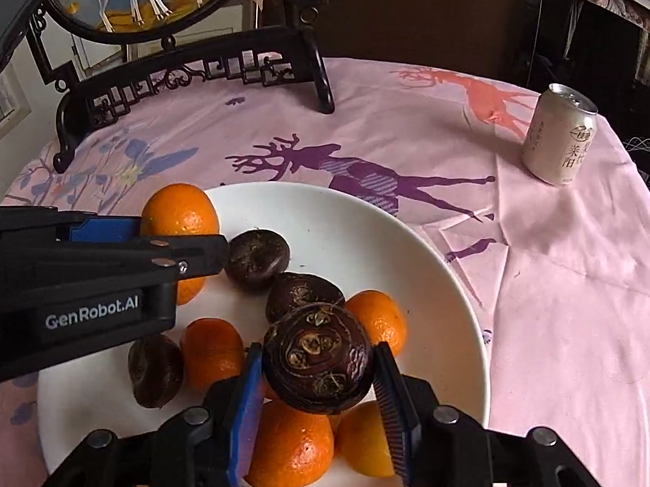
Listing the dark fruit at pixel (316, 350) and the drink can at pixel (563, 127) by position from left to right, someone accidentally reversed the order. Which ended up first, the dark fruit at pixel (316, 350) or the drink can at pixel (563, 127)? the drink can
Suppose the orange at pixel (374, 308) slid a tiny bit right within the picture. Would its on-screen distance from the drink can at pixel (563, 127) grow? no
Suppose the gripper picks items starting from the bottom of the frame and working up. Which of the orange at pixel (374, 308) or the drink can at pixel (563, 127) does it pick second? the drink can
